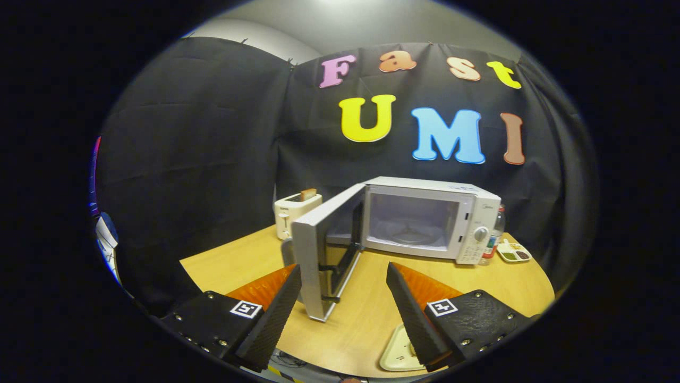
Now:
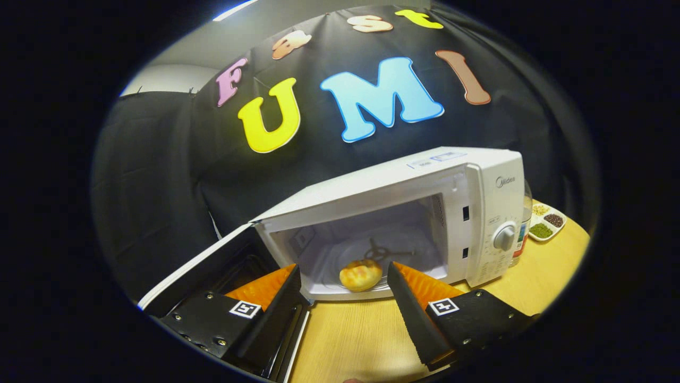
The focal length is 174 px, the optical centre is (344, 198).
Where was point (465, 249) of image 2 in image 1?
[460, 236]
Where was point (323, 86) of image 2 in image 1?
[413, 112]
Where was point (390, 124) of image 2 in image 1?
[446, 158]
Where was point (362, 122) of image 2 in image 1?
[429, 149]
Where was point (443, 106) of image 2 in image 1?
[485, 158]
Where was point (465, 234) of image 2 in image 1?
[463, 227]
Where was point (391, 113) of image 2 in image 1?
[450, 150]
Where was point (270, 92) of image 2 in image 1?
[372, 99]
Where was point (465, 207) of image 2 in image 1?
[467, 213]
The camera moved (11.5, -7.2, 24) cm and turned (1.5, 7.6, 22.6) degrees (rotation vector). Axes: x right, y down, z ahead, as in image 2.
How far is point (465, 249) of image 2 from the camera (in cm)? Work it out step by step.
In image 1: (460, 236)
Lens distortion: too large to triangulate
Estimated depth ~ 18.7 cm
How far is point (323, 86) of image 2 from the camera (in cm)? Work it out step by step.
In image 1: (413, 112)
Lens distortion: too large to triangulate
Estimated depth ~ 49.3 cm
